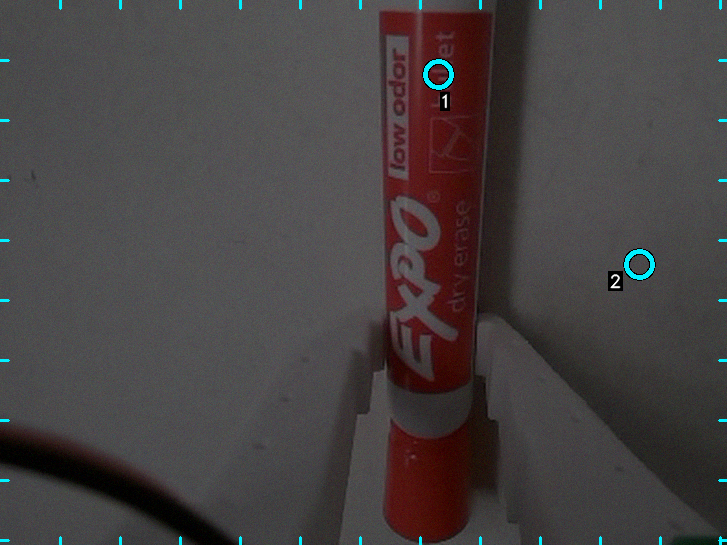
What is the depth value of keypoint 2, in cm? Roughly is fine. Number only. 11
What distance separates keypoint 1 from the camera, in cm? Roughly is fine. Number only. 10
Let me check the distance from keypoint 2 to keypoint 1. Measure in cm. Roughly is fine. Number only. 5
